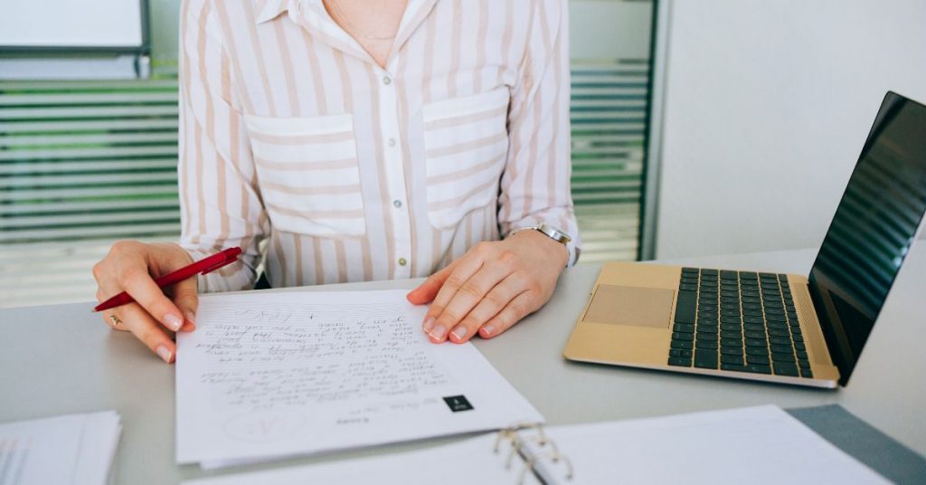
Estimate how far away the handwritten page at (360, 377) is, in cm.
61.6
